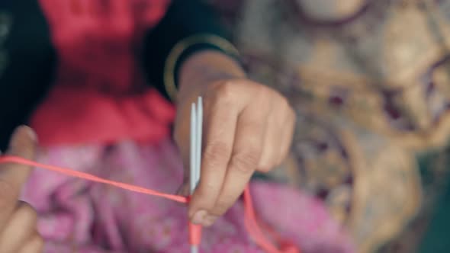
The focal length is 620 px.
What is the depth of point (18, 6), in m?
0.563
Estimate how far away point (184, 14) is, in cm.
61.0
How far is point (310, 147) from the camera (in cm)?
65.5
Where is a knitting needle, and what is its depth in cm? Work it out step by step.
Position in the image: (199, 138)
Edges: (196, 185), (200, 97)
Apparent span = sqrt((200 - 196)^2 + (185 - 97)^2) = 88 px
True span ≈ 6.3 cm
Distance from the camera = focal length * true span / apparent span = 620 * 6.3 / 88 = 44.4 cm
